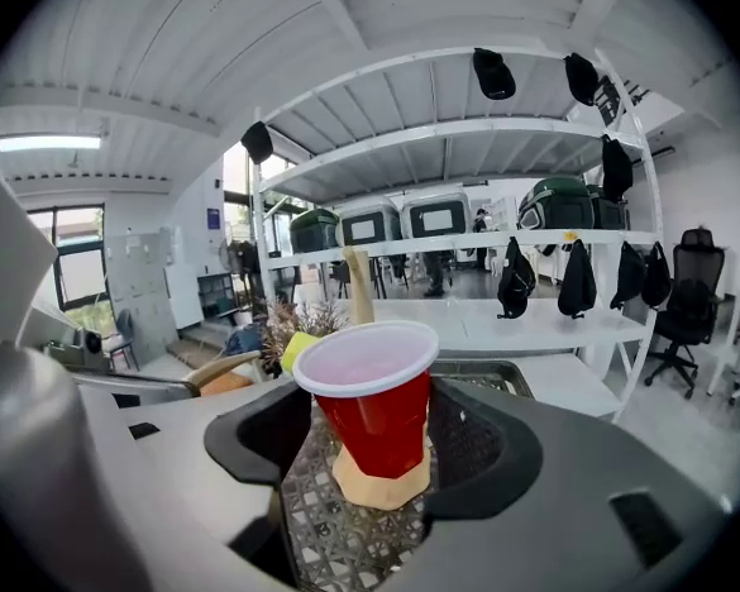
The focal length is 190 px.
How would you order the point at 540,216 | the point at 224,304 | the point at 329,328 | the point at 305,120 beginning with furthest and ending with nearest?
the point at 224,304
the point at 305,120
the point at 540,216
the point at 329,328

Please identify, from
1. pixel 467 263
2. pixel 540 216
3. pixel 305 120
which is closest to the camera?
pixel 540 216

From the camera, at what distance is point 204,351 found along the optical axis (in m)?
2.035

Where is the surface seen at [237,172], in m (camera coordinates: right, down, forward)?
(-3.206, -2.937, 3.528)

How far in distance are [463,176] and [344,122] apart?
0.821 m

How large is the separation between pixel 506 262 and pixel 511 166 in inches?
30.43

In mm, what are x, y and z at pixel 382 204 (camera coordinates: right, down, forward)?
(59, -420, 819)

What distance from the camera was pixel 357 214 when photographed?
877 millimetres

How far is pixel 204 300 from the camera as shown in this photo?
2.940 meters

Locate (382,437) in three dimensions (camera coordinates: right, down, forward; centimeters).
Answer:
(0.6, 6.4, 7.6)

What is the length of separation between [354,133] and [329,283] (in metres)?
1.153

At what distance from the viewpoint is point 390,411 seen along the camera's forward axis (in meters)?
0.071

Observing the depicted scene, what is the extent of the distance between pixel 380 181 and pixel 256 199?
29.04 inches

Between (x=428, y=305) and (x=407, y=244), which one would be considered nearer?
(x=407, y=244)

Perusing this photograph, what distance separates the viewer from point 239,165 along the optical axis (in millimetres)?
3554

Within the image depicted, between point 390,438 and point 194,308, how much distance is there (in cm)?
406.1

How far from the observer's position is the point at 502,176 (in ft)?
3.000

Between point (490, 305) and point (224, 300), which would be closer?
point (490, 305)

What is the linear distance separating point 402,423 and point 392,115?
4.676 feet

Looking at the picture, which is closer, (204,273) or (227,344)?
(227,344)

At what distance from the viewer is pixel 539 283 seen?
2.664 m

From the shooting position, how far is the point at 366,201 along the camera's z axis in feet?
2.787

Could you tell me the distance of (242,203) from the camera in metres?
3.788
